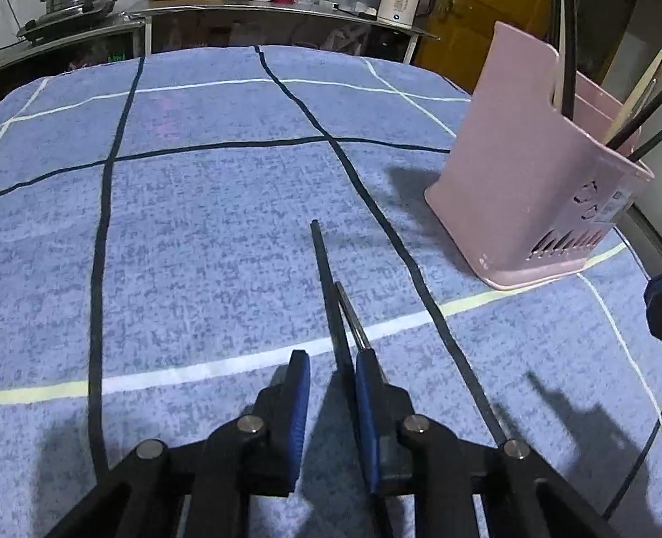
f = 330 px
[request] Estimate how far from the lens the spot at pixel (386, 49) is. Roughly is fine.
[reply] 130cm
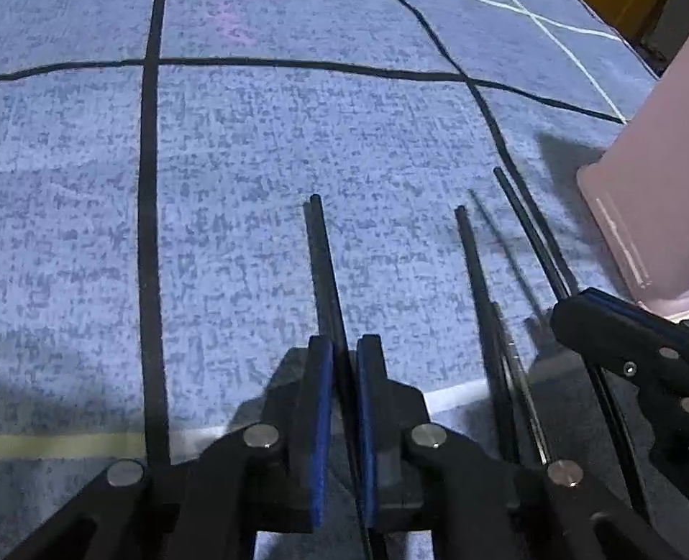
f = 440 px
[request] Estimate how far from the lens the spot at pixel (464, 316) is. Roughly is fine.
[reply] 15cm
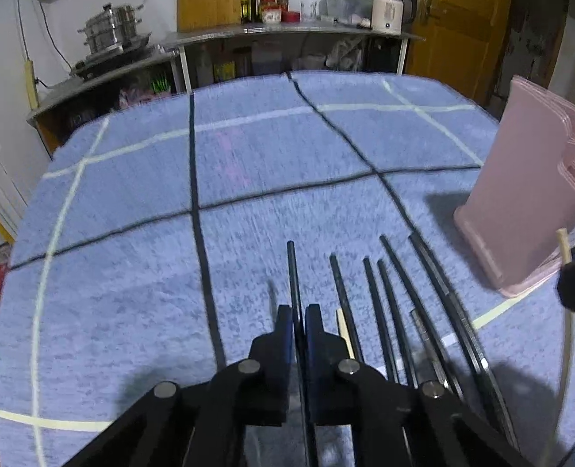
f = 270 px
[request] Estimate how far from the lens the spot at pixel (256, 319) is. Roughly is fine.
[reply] 16cm
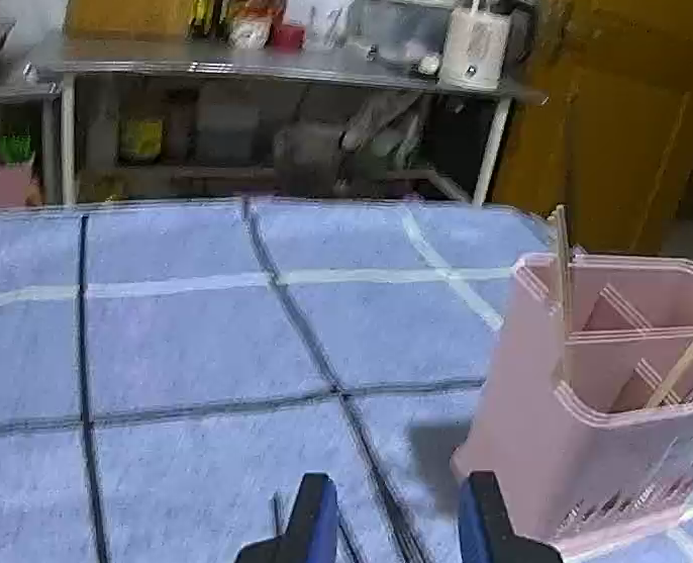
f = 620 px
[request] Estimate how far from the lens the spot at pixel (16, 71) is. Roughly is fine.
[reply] 111cm
